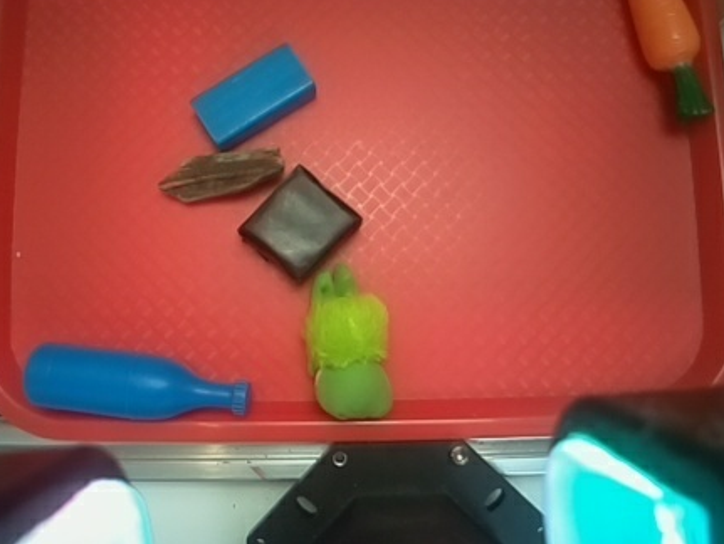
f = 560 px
Question: what depth is the spot at x=27, y=254 at
Answer in mm. Answer in a sentence.
Answer: In camera coordinates, the spot at x=27, y=254 has a depth of 284mm.

Question: Estimate depth: the spot at x=415, y=120. Answer in mm. Tell me briefly.
Answer: The camera depth at the spot at x=415, y=120 is 298mm.

Question: If I drew a straight line from the spot at x=516, y=259 to the spot at x=459, y=274, how long would it be? Answer in mm. Answer in a sentence.
Answer: The 3D distance between the spot at x=516, y=259 and the spot at x=459, y=274 comes to 31mm.

Question: How far does the camera sit from the spot at x=671, y=151? Answer in mm. Answer in a sentence.
Answer: The range from the camera to the spot at x=671, y=151 is 301mm.

